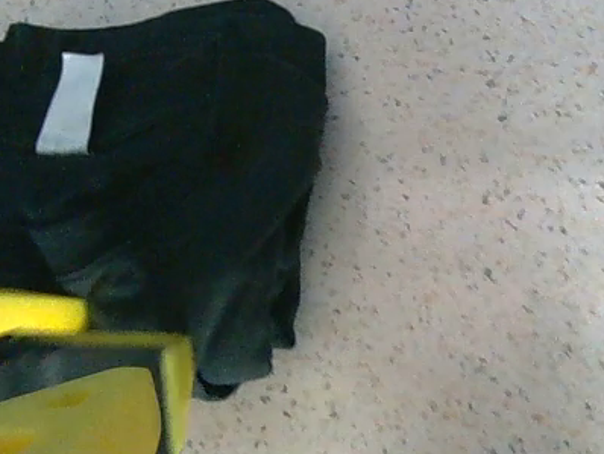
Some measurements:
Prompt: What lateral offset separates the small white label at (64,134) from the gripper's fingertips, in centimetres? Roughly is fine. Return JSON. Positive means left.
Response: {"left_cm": 14}

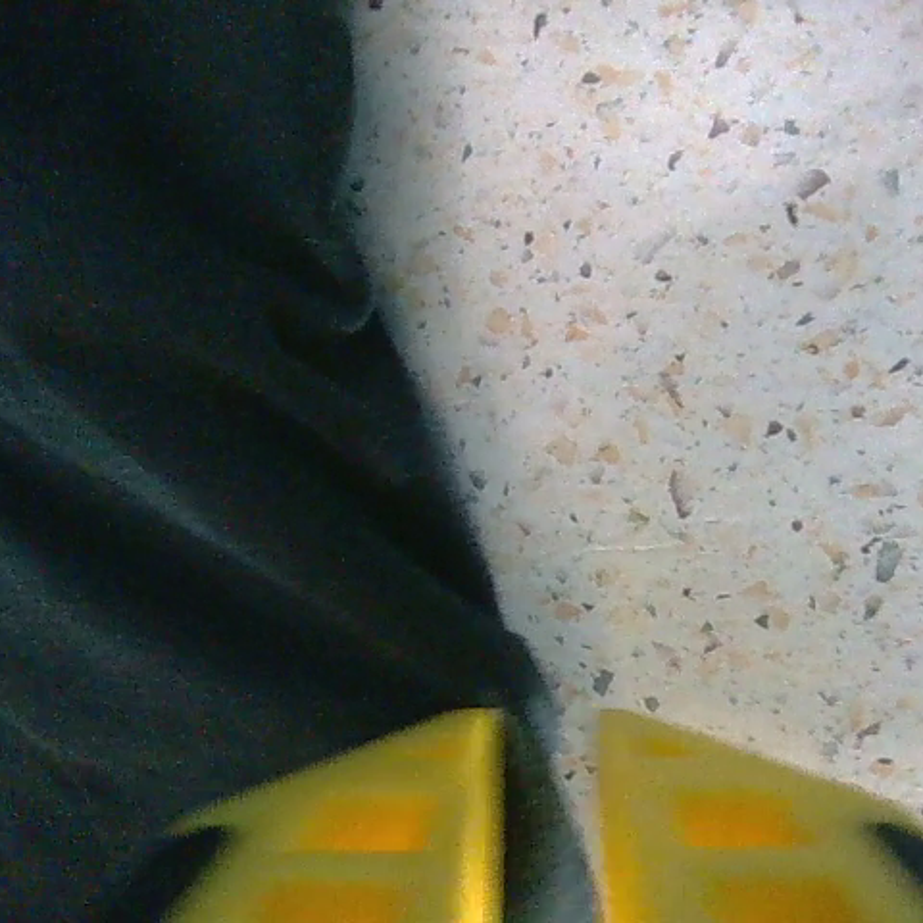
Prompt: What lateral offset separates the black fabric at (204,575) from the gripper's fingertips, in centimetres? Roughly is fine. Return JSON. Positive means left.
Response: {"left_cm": 5}

